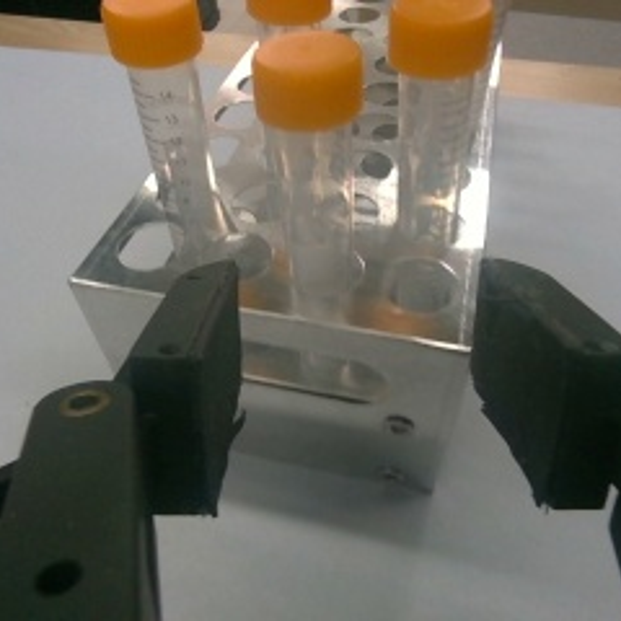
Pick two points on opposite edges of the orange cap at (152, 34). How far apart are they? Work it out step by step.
Physical span ~ 2.0 cm
Edge pixels: (107, 34), (200, 34)
Apparent span = 200 - 107 = 93 px
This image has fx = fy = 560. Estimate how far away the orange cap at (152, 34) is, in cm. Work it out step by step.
Depth = focal length * physical span / apparent span = 560 * 2.0 / 93 = 12.0 cm
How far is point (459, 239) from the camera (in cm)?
14.9
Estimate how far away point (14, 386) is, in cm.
21.0
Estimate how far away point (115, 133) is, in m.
0.33
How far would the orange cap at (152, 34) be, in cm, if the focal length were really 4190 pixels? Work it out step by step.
Depth = focal length * physical span / apparent span = 4190 * 2.0 / 93 = 90.1 cm
